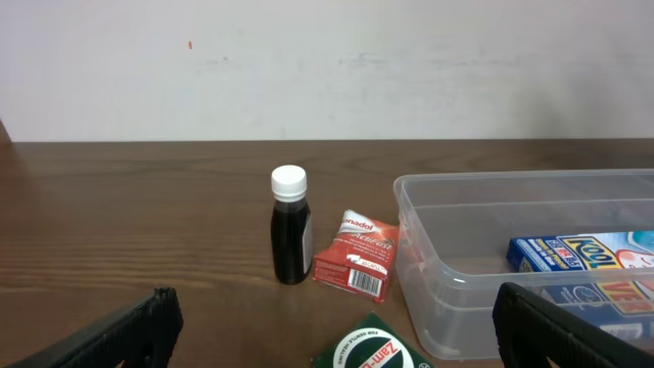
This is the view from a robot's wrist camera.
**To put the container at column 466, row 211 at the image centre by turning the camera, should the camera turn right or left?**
right

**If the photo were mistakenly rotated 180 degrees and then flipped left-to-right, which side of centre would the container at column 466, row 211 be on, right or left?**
right

